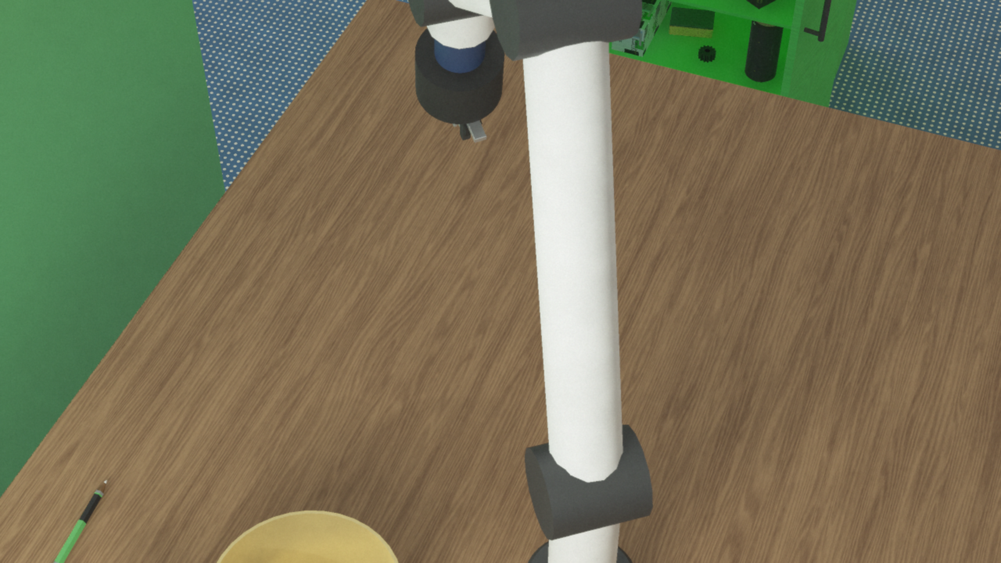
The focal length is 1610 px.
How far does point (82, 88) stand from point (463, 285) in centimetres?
62.8

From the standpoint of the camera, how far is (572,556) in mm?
1387

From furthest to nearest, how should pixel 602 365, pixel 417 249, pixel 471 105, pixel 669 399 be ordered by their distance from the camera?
pixel 417 249 → pixel 669 399 → pixel 471 105 → pixel 602 365

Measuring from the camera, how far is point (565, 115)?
1.13m

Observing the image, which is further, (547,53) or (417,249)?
(417,249)

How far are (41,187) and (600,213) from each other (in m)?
1.07

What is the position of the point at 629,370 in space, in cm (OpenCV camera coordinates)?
(13.4, 9.2, 167.7)

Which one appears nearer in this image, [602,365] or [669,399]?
[602,365]

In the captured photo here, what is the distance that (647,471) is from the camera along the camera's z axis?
132.3 cm

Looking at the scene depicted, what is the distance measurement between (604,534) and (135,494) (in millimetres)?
489

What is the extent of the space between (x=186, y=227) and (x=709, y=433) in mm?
1097

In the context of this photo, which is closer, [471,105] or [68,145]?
[471,105]

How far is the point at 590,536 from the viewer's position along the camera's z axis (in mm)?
1361

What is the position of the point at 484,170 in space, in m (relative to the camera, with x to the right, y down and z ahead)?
(-0.019, -0.130, 1.883)

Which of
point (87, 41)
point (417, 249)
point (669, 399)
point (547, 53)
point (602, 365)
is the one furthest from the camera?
point (87, 41)

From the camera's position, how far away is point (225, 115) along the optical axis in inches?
121.00

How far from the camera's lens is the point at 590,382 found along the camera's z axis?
4.127 ft

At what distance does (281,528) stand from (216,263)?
427mm

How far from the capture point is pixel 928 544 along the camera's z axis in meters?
1.53

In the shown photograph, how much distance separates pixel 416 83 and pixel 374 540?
1.372ft

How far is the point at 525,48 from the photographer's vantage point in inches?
42.65

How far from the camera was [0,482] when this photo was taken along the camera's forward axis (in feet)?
6.99

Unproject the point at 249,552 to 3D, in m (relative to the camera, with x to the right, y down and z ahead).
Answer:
(-0.225, 0.243, 1.444)
